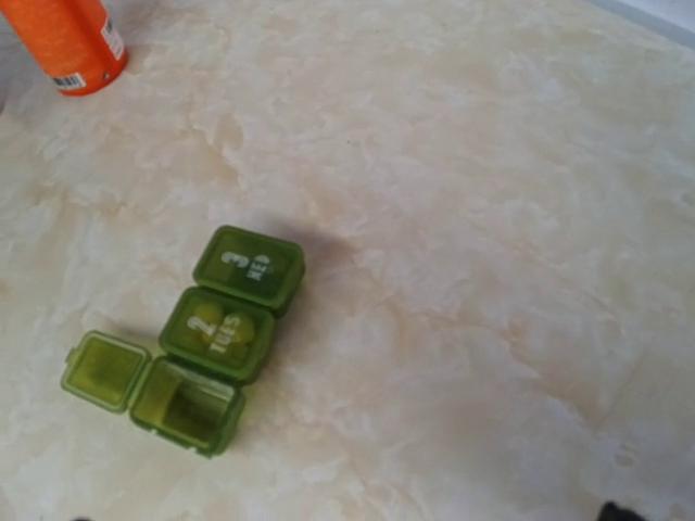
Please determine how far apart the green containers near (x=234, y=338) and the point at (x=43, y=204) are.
6.4 inches

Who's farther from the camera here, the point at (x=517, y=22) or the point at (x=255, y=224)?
The point at (x=517, y=22)

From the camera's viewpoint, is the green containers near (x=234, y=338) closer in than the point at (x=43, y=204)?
Yep

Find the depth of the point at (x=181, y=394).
8.3 inches

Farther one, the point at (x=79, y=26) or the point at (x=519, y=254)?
The point at (x=79, y=26)

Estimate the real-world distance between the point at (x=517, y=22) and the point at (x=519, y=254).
6.1 inches

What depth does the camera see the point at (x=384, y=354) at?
8.5 inches

